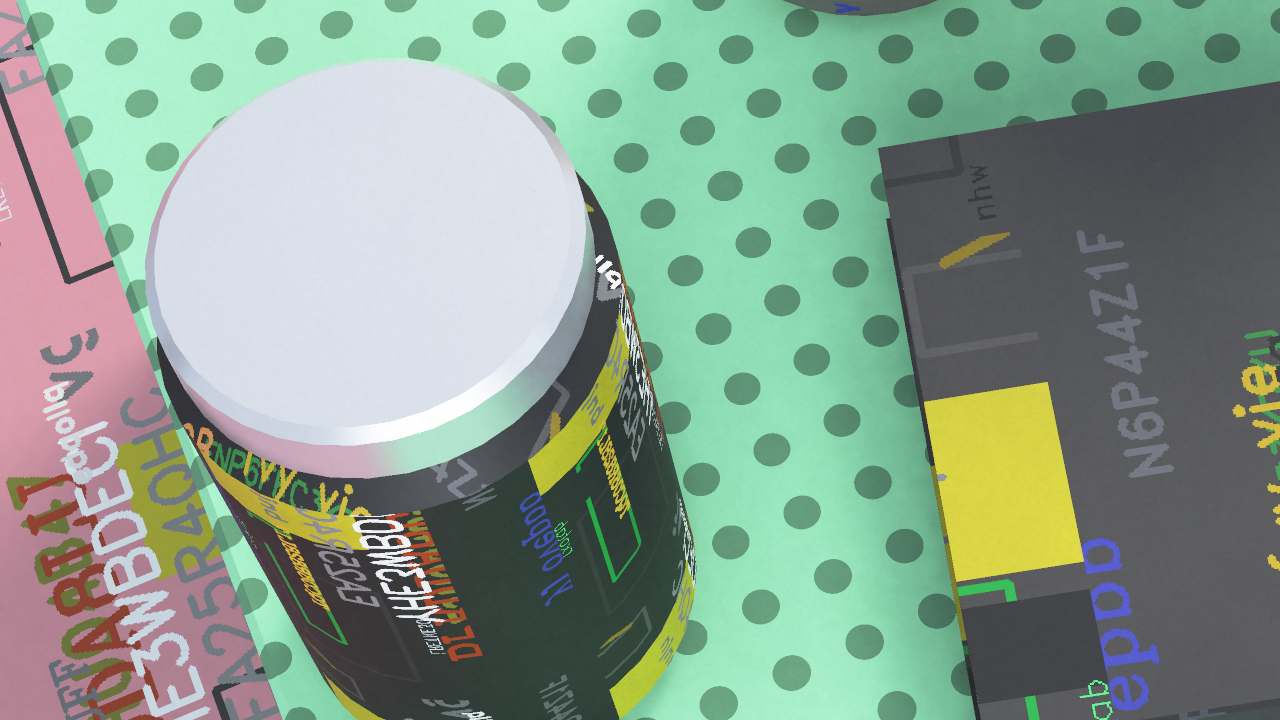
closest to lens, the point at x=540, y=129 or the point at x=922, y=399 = point at x=540, y=129
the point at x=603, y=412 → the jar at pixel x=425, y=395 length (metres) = 0.039
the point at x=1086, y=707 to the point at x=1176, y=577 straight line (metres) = 0.029
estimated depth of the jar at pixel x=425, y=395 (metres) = 0.466
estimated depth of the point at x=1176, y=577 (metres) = 0.550
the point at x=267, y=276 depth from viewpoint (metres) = 0.479
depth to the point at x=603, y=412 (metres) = 0.495
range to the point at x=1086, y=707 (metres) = 0.540
